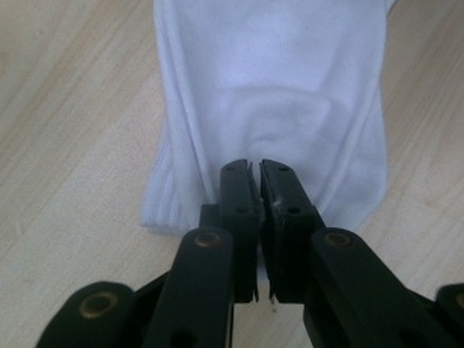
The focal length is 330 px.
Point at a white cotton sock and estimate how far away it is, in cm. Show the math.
Position in the image: (270, 50)
Edge pixels: (165, 102), (380, 115)
Span in the image = √((380 - 165)² + (115 - 102)²) = 215 px
Actual span ≈ 7.5 cm
Distance from the camera = focal length × actual span / span in the image = 330 × 7.5 / 215 = 11.5 cm
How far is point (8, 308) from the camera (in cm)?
11.7
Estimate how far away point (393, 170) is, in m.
0.13
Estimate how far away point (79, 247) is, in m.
0.12
